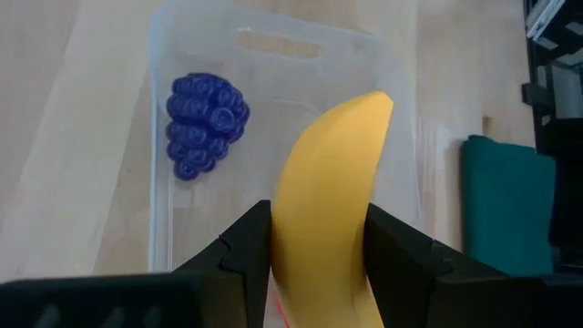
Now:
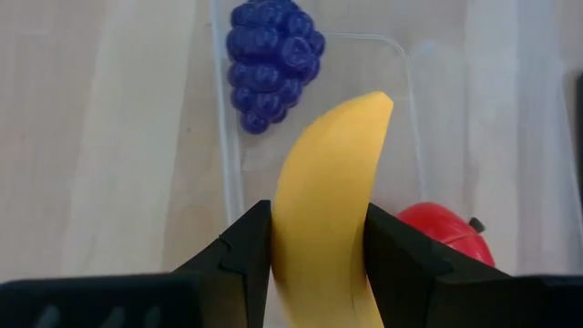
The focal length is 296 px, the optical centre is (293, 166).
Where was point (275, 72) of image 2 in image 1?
[204, 133]
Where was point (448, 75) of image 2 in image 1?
hidden
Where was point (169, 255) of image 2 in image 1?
hidden
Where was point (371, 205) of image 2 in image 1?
on the gripper
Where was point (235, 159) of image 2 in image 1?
[168, 199]
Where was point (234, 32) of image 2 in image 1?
[173, 98]
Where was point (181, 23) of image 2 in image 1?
[131, 81]
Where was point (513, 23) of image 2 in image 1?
[408, 99]
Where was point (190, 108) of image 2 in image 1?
[131, 153]
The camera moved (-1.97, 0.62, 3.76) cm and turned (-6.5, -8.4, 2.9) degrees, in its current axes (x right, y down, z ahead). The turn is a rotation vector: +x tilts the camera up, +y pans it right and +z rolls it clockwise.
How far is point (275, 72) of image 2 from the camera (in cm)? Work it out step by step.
Same point in image 1: (204, 133)
Lens distortion: small
Corrected for the turn = (204, 133) rotated by (6.5, 8.4, -2.9) degrees = (246, 103)
Disparity in y = 103 − 72 = 31 px
Pixels from centre = 103 − 166 = -63 px
Depth = (focal length × move down − pixels from centre × move ahead) / disparity = (296 × 0.62 − (-63) × 3.76) / 31 = (183.52 − (-236.88)) / 31 = 420.4 / 31 = 13.6 cm
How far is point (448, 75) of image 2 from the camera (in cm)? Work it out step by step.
Same point in image 1: hidden, so can't triangulate
Estimated depth ≈ 20.8 cm
